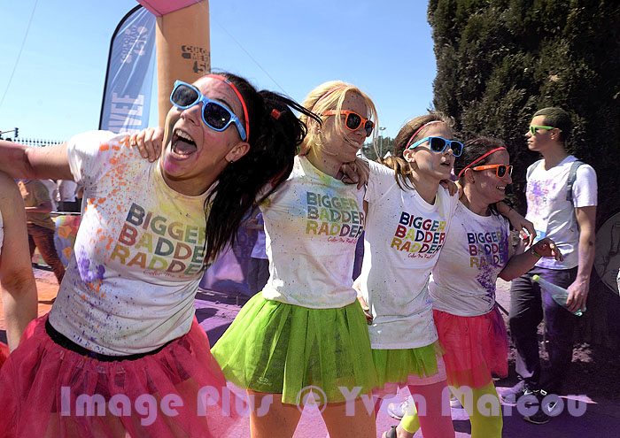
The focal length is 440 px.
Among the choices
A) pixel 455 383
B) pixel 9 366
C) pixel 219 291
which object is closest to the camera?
pixel 9 366

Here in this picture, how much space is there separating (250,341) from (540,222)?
2746 millimetres

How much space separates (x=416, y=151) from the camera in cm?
259

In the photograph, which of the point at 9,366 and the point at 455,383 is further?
the point at 455,383

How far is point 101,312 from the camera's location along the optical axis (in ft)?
4.97

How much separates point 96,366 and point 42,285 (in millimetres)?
6660

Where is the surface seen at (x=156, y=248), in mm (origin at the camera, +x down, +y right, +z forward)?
(103, -543, 1555)

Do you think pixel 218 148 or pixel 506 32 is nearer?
pixel 218 148

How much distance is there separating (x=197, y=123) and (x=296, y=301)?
94 centimetres

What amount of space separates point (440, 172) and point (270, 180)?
1043mm

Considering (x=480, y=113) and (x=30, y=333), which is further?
(x=480, y=113)

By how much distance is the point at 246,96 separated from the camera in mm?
1812

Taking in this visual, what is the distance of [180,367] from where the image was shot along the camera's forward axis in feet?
5.55

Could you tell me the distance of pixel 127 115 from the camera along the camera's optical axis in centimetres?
824

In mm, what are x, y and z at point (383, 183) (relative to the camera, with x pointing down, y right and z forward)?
(-200, 418, 2488)

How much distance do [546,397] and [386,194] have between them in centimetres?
245

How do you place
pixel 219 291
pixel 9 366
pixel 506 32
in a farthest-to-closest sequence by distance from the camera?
1. pixel 219 291
2. pixel 506 32
3. pixel 9 366

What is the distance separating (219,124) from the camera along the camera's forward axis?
1.69 metres

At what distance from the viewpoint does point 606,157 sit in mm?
4094

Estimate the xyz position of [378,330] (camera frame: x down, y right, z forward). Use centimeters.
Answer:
(59, 37, 235)

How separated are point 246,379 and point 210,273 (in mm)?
4713

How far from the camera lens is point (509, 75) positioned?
4.46 metres

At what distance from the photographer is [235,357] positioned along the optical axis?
2123mm
